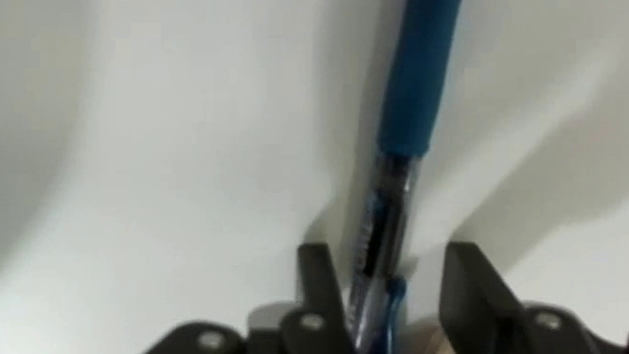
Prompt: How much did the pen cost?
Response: I can't tell the pen's price from a photo.

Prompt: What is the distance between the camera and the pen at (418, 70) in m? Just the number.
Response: 0.142

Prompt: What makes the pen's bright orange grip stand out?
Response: The grip is blue, not orange.

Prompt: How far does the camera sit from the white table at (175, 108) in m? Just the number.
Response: 0.150

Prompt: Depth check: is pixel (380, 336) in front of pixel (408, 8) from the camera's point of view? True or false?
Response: False

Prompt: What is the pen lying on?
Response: The pen is lying on a plain white surface.

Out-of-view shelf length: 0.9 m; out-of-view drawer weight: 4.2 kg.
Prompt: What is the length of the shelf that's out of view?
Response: The out-of-view shelf is 0.9 m long.

